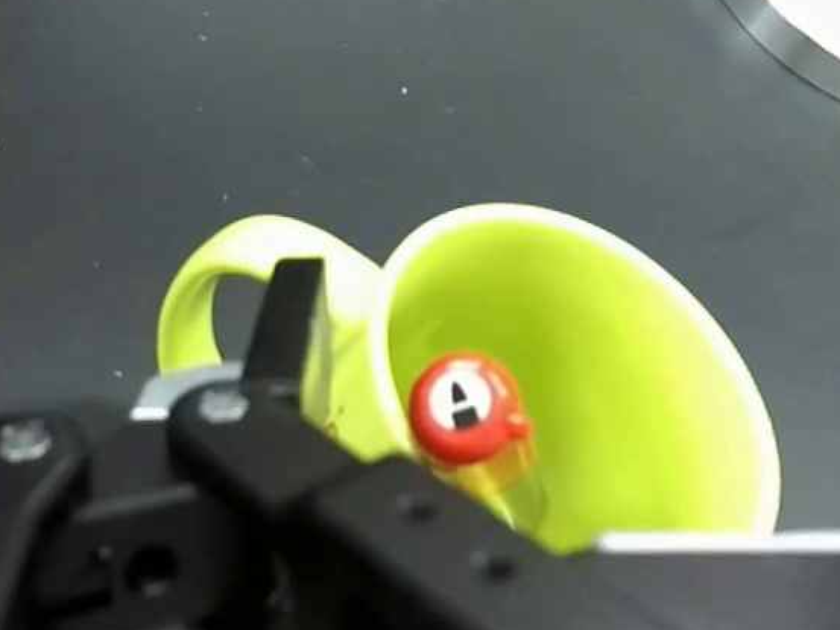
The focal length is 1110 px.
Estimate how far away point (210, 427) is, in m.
0.11
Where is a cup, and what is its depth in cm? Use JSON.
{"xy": [512, 286], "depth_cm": 24.1}
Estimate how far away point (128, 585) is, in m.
0.11
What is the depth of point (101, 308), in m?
0.29
